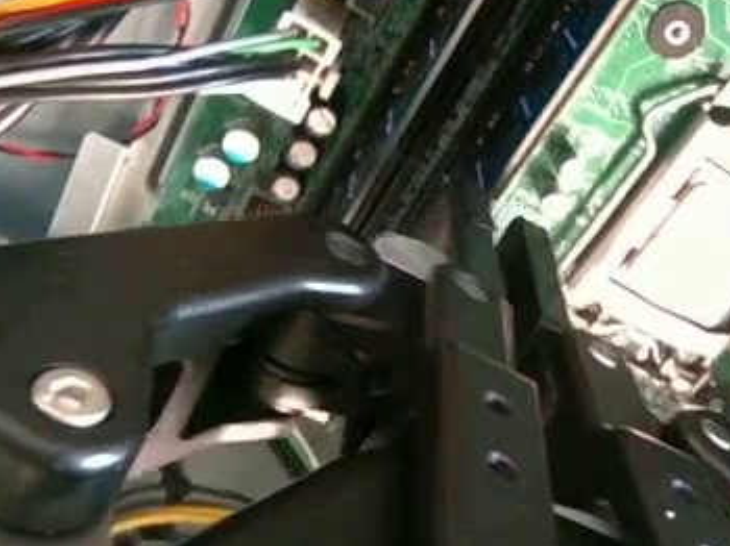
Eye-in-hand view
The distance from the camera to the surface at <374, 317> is 113 mm.
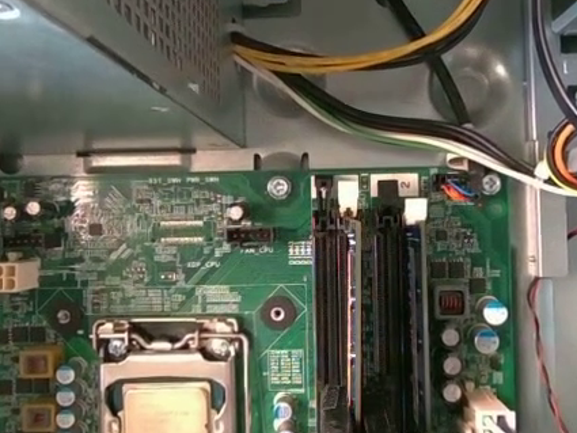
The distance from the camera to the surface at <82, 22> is 72 mm.
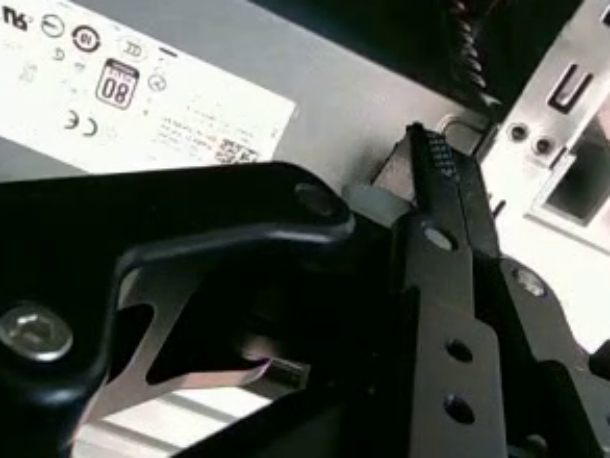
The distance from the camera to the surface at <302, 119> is 209 mm.
